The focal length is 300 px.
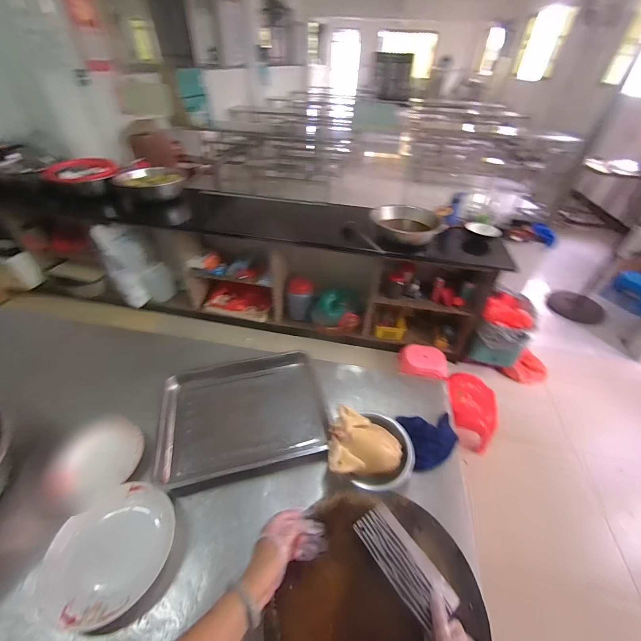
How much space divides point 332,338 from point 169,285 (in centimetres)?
135.7

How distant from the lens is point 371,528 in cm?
60.6

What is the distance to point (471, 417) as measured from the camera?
166.3cm

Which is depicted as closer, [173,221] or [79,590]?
[79,590]

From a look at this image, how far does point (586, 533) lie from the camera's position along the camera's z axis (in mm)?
1516

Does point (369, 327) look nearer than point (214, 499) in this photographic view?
No

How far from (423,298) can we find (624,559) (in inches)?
63.17

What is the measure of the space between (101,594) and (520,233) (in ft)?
7.86

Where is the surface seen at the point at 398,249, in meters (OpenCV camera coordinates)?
(0.502, -0.457, 1.940)

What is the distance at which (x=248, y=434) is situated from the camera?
805mm

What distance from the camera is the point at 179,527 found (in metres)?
0.64

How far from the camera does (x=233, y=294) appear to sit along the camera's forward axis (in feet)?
7.70

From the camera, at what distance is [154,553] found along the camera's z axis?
0.61 meters

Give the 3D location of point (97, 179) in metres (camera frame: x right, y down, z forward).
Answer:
(-1.423, -0.901, 1.933)

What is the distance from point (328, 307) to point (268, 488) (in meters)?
1.47

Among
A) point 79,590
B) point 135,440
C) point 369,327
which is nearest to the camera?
point 79,590

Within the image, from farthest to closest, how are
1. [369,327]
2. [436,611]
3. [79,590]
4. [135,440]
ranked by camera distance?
[369,327], [135,440], [79,590], [436,611]

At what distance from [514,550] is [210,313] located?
7.846ft

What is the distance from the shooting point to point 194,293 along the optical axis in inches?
88.00

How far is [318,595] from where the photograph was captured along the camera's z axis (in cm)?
53.9

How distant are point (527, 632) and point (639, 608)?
0.50 metres

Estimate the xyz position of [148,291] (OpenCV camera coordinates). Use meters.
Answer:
(-1.345, -0.228, 2.367)

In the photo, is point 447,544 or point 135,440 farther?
point 135,440
